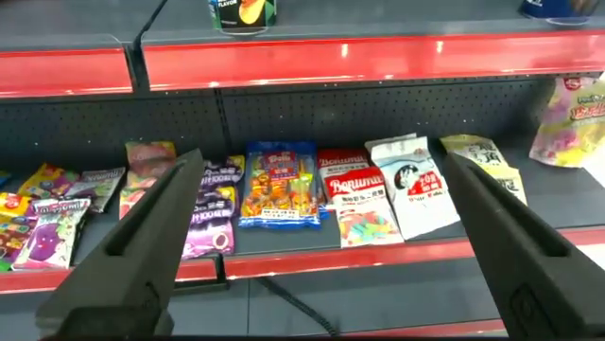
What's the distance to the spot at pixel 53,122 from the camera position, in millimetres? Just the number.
698
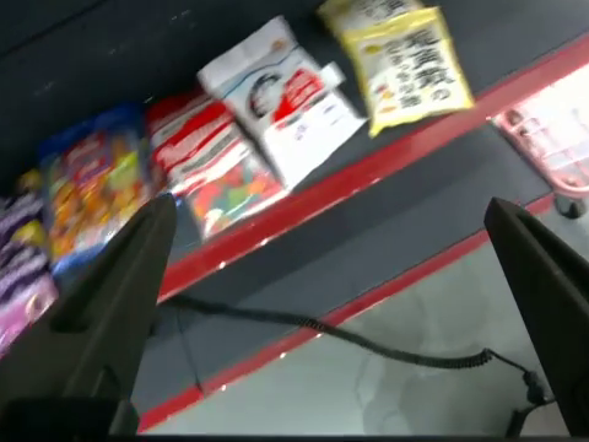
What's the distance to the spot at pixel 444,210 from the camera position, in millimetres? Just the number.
892
